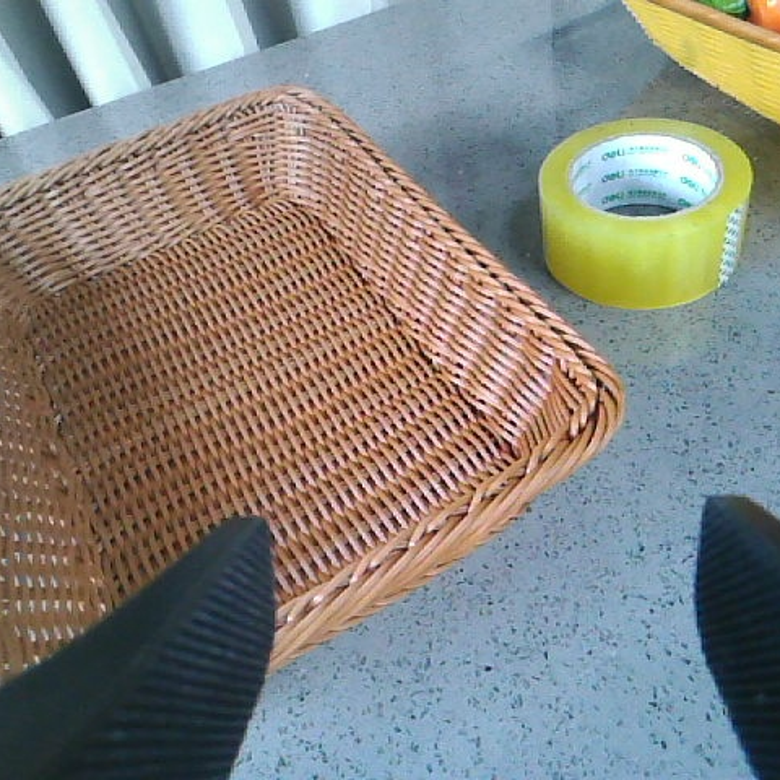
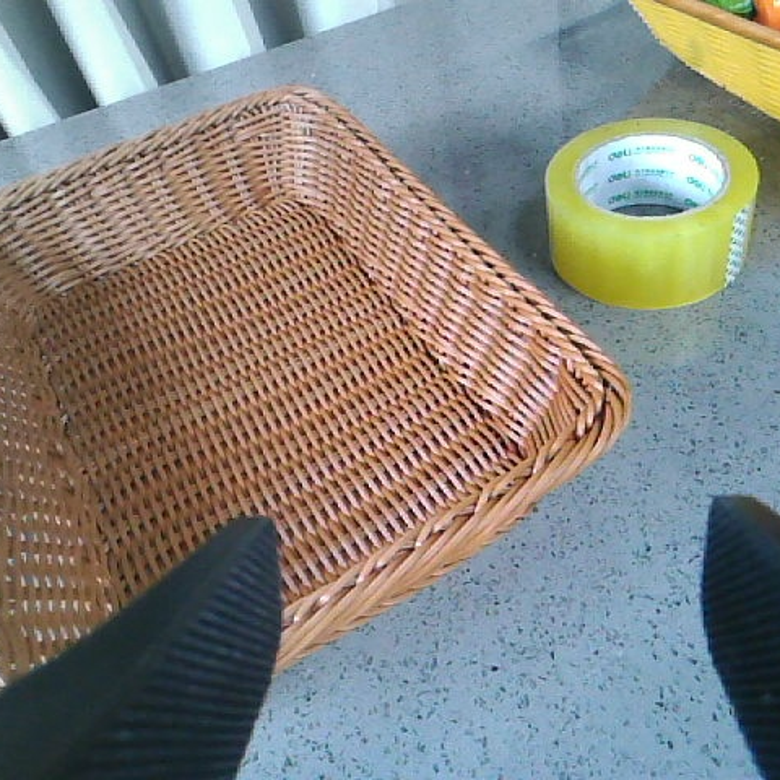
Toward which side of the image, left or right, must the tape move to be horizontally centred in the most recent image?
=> left
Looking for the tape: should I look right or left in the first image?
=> right
